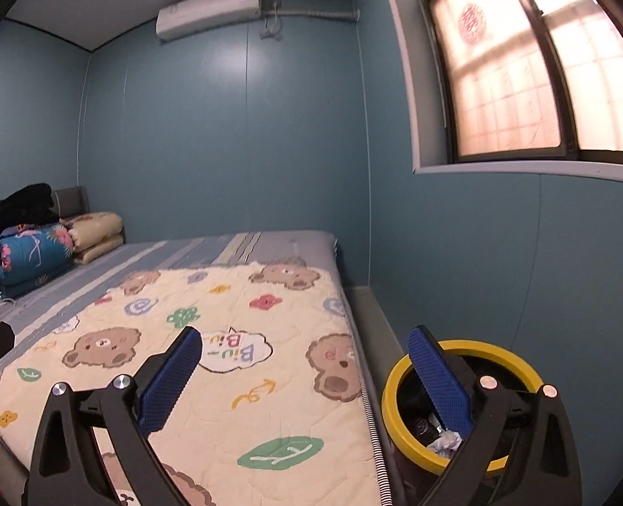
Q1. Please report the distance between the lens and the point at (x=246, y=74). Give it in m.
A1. 1.542

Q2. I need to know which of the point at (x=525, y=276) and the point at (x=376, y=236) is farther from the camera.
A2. point at (x=376, y=236)

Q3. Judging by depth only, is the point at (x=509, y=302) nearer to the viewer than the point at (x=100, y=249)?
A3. Yes.

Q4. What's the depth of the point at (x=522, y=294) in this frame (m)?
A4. 0.398

